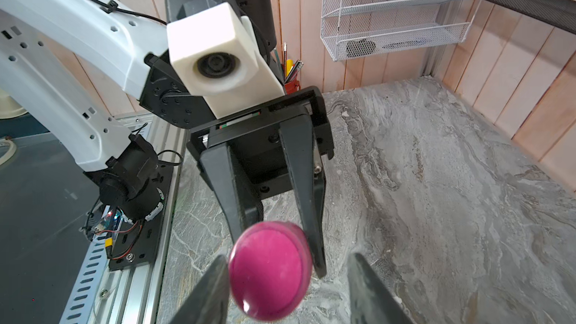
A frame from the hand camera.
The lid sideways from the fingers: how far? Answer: Left by 0.009 metres.
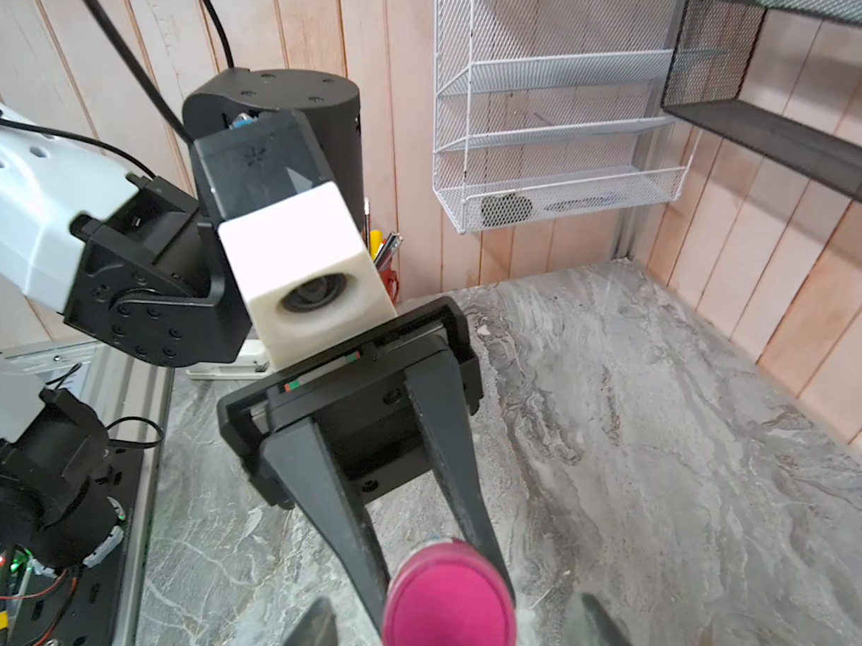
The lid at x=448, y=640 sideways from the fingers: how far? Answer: Left by 0.003 metres.
